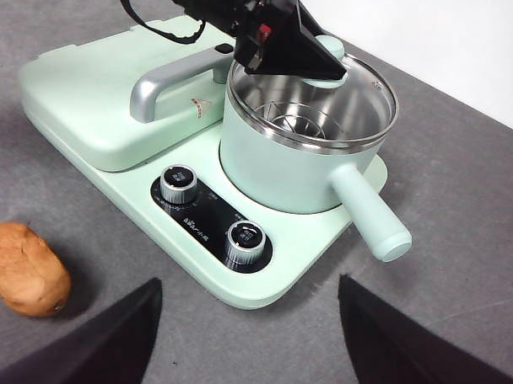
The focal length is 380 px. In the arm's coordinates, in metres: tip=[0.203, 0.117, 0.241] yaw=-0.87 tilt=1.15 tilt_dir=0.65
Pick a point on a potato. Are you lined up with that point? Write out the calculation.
Potato: at (21, 269)
Where the gripper would land if it went straight down: below the image
Gap right in the image: about -0.159 m
Gap up in the image: about 0.104 m
Image right, in the arm's axes = (cos(yaw), sin(yaw)) = (cos(-0.87), sin(-0.87)) = (0.645, -0.764)
Image up, in the arm's axes = (-sin(yaw), cos(yaw)) = (0.764, 0.645)
Move = gap right * image right + gap up * image up = -0.159 * (0.645, -0.764) + 0.104 * (0.764, 0.645) = (-0.023, 0.189) m
Goal = tip + move = (0.203, 0.117) + (-0.023, 0.189) = (0.180, 0.306) m
Length of the move = sqrt((-0.023)^2 + 0.189^2) = 0.190 m
Lined up (within 0.02 m)? 0.190 >= 0.02, so no
